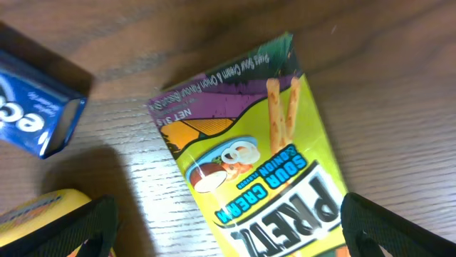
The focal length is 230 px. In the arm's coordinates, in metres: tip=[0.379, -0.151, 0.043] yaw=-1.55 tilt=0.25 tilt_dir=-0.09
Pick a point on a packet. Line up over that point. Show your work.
Packet: at (236, 118)
Spot straight below the gripper: (224, 190)
Error right in the image ≈ 0.006 m
Error up in the image ≈ 0.036 m
Image right, in the arm's axes = (cos(yaw), sin(yaw)) = (cos(-1.55), sin(-1.55)) = (0.021, -1.000)
Image up, in the arm's axes = (-sin(yaw), cos(yaw)) = (1.000, 0.021)
Move = error right × image right + error up × image up = 0.006 × (0.021, -1.000) + 0.036 × (1.000, 0.021) = (0.036, -0.005) m
Goal = tip + move = (0.379, -0.151) + (0.036, -0.005) = (0.415, -0.156) m
Distance to move = √(0.036² + (-0.005)²) = 0.036 m
Lined up before the move (within 0.02 m)? 0.036 ≥ 0.02, so no
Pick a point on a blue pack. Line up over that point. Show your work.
Blue pack: at (41, 106)
Spot straight below the gripper: (224, 190)
Error right in the image ≈ -0.094 m
Error up in the image ≈ 0.040 m
Image right, in the arm's axes = (cos(yaw), sin(yaw)) = (cos(-1.55), sin(-1.55)) = (0.021, -1.000)
Image up, in the arm's axes = (-sin(yaw), cos(yaw)) = (1.000, 0.021)
Move = error right × image right + error up × image up = -0.094 × (0.021, -1.000) + 0.040 × (1.000, 0.021) = (0.038, 0.095) m
Goal = tip + move = (0.379, -0.151) + (0.038, 0.095) = (0.417, -0.056) m
Distance to move = √(0.038² + 0.095²) = 0.102 m
Lined up before the move (within 0.02 m)? 0.102 ≥ 0.02, so no
